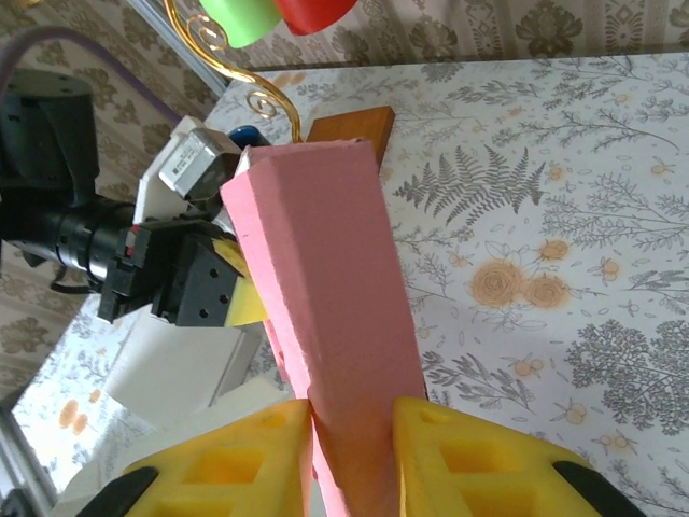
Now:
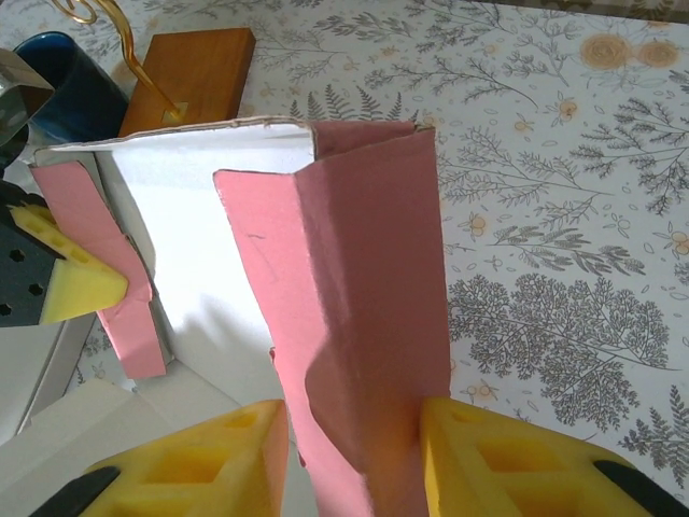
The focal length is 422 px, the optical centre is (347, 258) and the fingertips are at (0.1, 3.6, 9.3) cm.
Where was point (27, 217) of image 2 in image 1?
[223, 247]
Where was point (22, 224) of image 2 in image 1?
[219, 251]
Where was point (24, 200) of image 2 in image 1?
[222, 236]
